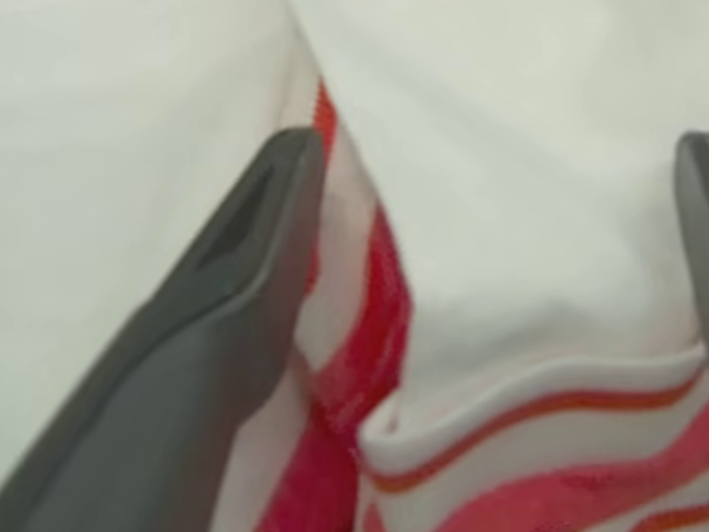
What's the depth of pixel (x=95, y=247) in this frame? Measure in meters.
0.142
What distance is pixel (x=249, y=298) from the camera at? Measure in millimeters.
84
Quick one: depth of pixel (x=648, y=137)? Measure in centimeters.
10.7
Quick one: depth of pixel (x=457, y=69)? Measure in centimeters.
11.3
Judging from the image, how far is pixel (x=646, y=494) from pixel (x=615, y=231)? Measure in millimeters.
32
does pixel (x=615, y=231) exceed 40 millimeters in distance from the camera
Yes
